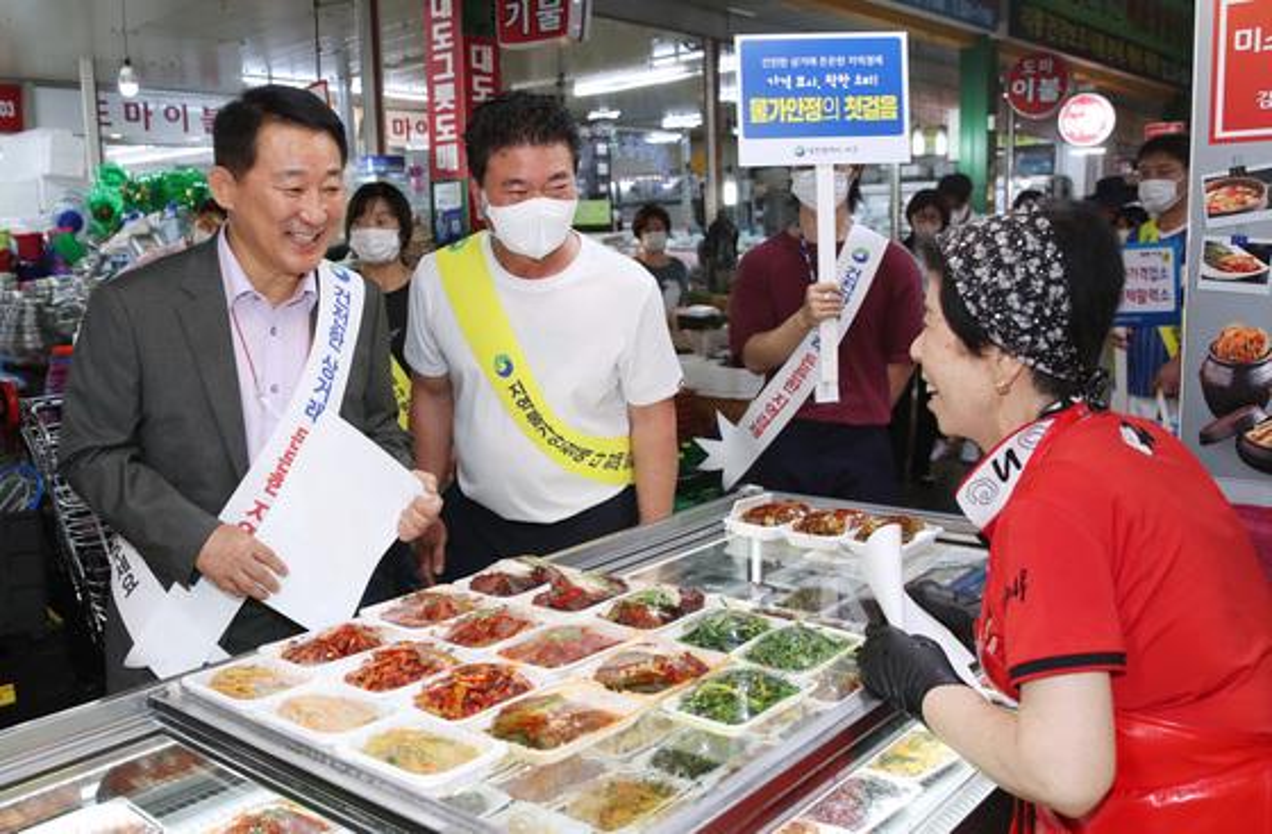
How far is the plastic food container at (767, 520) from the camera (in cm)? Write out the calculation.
Edges: (732, 504), (805, 514)
Physical size ≈ 17.0 cm
Apparent size = √((805 - 732)² + (514 - 504)²) = 74 px
Focal length ≈ 1110 px
Depth = focal length · physical size / apparent size = 1110 · 17.0 / 74 = 255.0 cm
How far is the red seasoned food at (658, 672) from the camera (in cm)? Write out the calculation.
Edges: (594, 672), (706, 672)
Physical size ≈ 18.2 cm
Apparent size = 706 - 594 = 112 px
Depth = focal length · physical size / apparent size = 1110 · 18.2 / 112 = 180.4 cm
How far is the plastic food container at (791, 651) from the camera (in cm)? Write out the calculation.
Edges: (745, 647), (855, 647)
Physical size ≈ 18.9 cm
Apparent size = 855 - 745 = 110 px
Depth = focal length · physical size / apparent size = 1110 · 18.9 / 110 = 190.7 cm
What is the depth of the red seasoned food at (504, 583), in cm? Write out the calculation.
Edges: (469, 586), (548, 578)
Physical size ≈ 16.1 cm
Apparent size = √((548 - 469)² + (586 - 578)²) = 79 px
Depth = focal length · physical size / apparent size = 1110 · 16.1 / 79 = 226.2 cm
